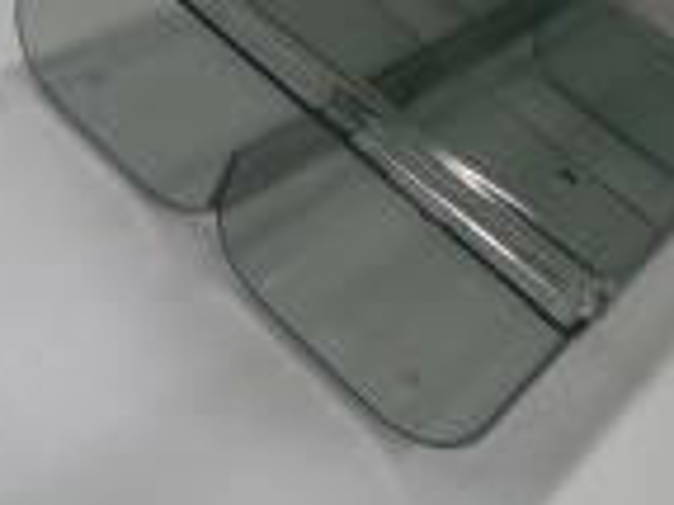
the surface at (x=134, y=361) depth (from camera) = 17.3cm
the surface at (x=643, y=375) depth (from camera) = 21.4cm
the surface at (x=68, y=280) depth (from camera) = 17.9cm
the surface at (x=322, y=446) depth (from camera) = 17.7cm
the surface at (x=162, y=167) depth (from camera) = 19.5cm
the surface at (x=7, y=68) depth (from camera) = 20.7cm
